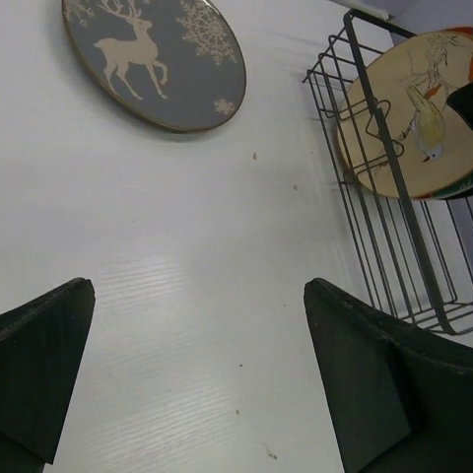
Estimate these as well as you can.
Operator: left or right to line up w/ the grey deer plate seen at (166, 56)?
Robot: To bring the tool in line with the grey deer plate, nudge it left.
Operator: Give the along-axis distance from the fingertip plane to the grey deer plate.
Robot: Projected onto the approach axis, the distance from the fingertips to the grey deer plate comes to 34.3 cm.
